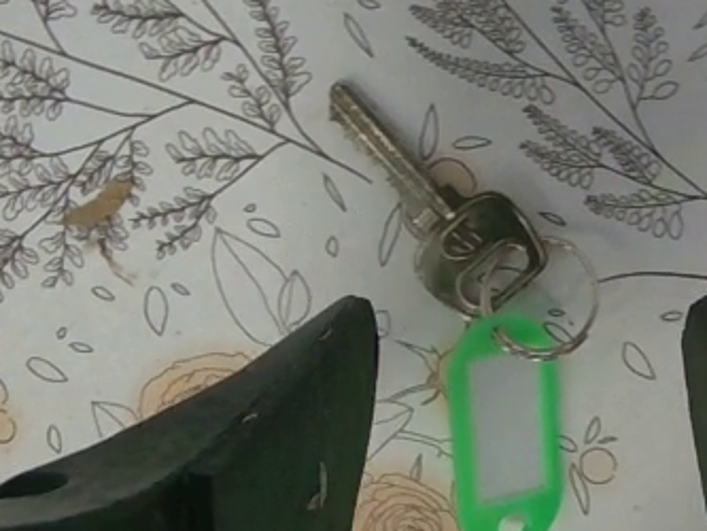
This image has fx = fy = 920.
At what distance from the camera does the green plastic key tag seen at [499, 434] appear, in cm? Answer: 17.6 centimetres
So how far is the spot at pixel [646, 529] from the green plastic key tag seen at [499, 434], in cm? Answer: 3.9 centimetres
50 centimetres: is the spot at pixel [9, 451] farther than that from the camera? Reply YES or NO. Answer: NO
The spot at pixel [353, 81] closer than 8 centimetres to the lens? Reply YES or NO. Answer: NO
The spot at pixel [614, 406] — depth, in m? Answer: 0.179 metres
